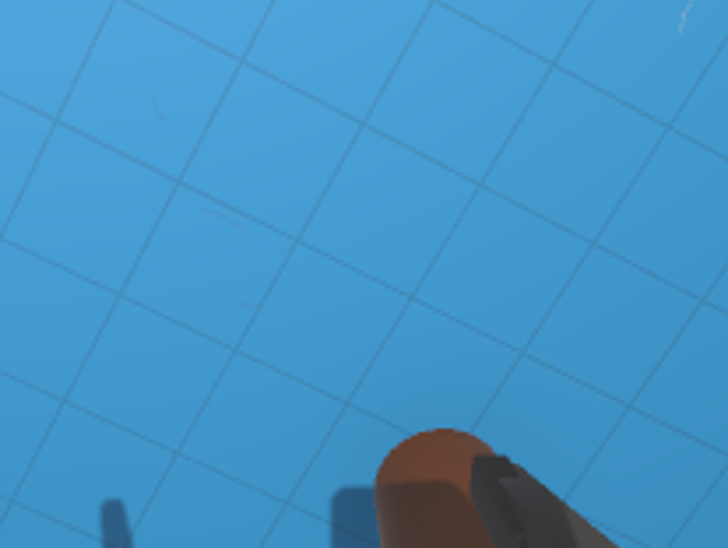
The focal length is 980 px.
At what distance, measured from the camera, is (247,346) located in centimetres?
35.6

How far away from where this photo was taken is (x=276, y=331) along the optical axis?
0.36m

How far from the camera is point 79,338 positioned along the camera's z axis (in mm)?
344

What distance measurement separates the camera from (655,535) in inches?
16.09

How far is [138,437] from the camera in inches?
14.20

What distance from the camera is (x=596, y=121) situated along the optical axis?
13.78 inches
